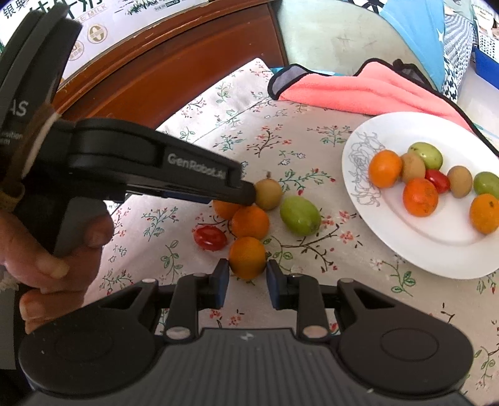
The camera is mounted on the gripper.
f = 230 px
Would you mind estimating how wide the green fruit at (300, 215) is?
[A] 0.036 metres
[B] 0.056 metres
A
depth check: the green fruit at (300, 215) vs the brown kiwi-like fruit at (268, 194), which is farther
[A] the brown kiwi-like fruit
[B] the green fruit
A
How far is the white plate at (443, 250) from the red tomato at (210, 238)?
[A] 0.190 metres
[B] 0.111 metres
A
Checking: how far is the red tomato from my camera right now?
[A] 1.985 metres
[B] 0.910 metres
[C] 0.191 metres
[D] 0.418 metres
C
